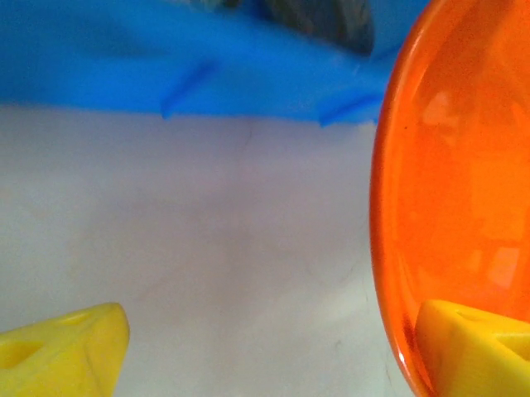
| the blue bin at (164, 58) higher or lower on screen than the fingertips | higher |
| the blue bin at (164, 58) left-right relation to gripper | left |
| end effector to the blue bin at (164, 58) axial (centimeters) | 7 |
